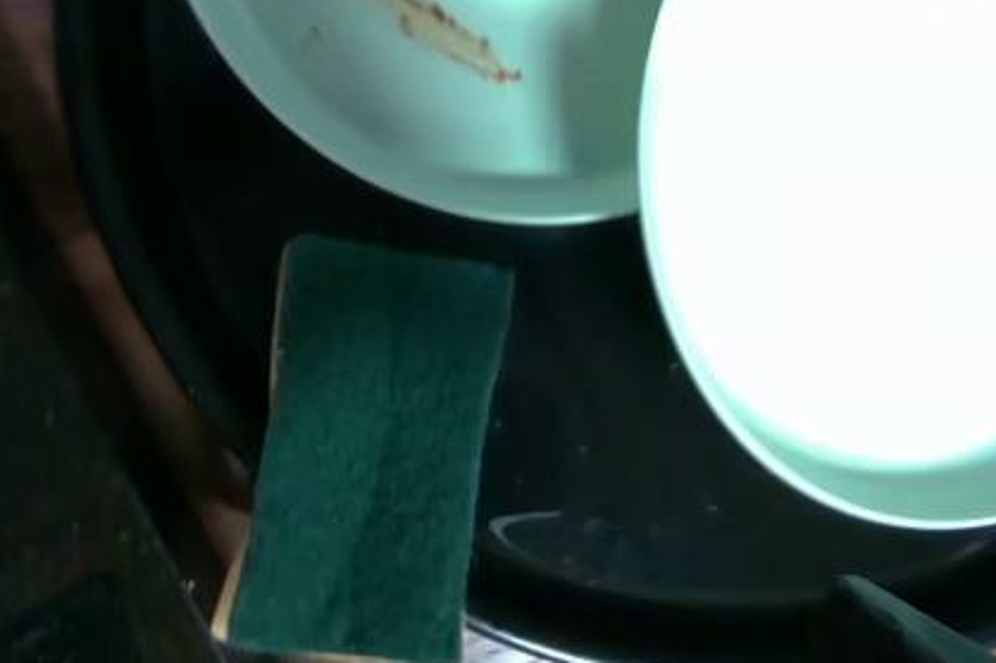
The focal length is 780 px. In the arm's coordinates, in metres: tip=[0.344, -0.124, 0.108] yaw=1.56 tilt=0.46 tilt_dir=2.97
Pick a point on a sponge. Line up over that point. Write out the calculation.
Sponge: pixel (351, 571)
Spot straight below the gripper: (444, 499)
Gap right in the image ~ -0.020 m
Gap up in the image ~ -0.014 m
Image right, in the arm's axes = (cos(yaw), sin(yaw)) = (cos(1.56), sin(1.56)) = (0.011, 1.000)
Image up, in the arm's axes = (-sin(yaw), cos(yaw)) = (-1.000, 0.011)
Move = gap right * image right + gap up * image up = -0.020 * (0.011, 1.000) + (-0.014) * (-1.000, 0.011) = (0.014, -0.020) m
Goal = tip + move = (0.344, -0.124) + (0.014, -0.020) = (0.358, -0.144) m
Distance to move = sqrt(0.014**2 + (-0.020)**2) = 0.024 m
Lined up before the move (within 0.02 m)? 0.024 >= 0.02, so no
